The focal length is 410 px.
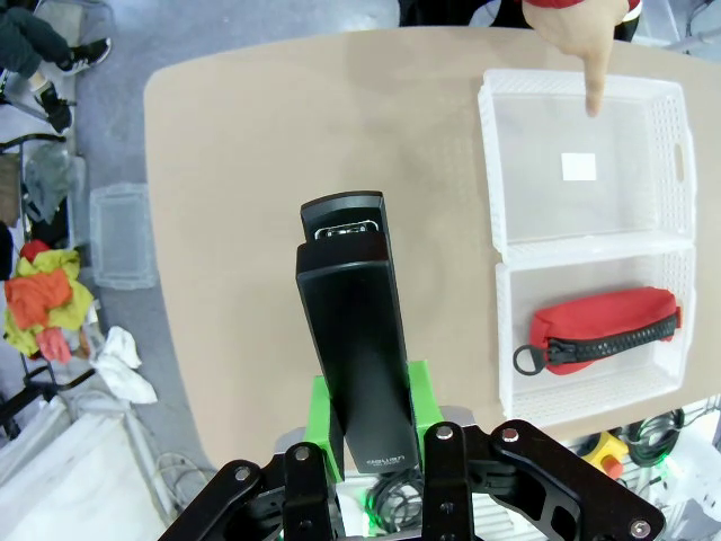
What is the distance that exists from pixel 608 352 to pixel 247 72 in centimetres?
55.0

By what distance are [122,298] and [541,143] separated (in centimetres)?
156.4

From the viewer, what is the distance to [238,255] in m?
0.500

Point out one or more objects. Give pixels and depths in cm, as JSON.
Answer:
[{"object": "slim black stapler", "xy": [352, 327], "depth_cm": 11.7}]

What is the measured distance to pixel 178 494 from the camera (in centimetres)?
162.3

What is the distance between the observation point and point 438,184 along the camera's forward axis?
0.478 meters

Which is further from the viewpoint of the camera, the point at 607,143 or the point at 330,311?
the point at 607,143

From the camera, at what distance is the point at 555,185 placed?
0.472 metres

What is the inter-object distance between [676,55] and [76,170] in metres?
1.789

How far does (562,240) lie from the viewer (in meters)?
0.481

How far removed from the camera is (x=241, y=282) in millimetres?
508

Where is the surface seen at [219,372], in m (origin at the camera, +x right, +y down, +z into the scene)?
(-0.198, 0.134, 0.535)

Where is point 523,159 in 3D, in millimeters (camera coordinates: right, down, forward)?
(200, -144, 467)

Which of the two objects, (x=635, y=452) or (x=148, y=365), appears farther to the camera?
(x=148, y=365)

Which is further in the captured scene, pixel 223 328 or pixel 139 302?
pixel 139 302

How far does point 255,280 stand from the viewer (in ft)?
1.663

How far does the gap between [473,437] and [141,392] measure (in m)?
1.727

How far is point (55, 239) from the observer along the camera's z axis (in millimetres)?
1251
